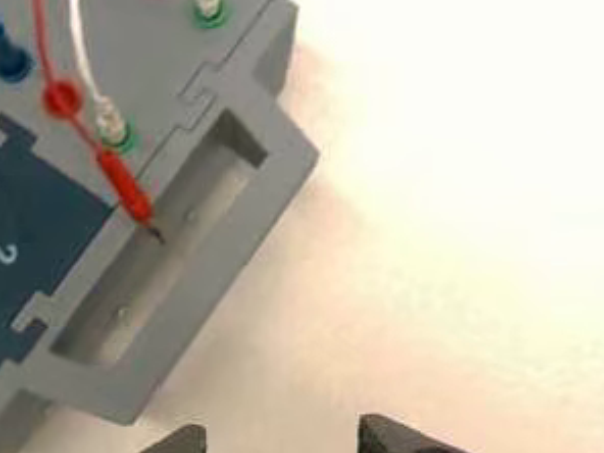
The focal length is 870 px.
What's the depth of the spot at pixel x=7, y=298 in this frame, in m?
around 0.288 meters
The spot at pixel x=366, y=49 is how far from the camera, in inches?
around 16.3 inches
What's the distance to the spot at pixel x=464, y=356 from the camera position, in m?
around 0.386 meters
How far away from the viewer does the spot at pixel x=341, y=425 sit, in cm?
around 37.5 centimeters
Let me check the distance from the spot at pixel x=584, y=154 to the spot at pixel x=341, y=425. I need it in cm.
around 16.7 centimeters
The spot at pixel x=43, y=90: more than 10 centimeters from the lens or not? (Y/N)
Y
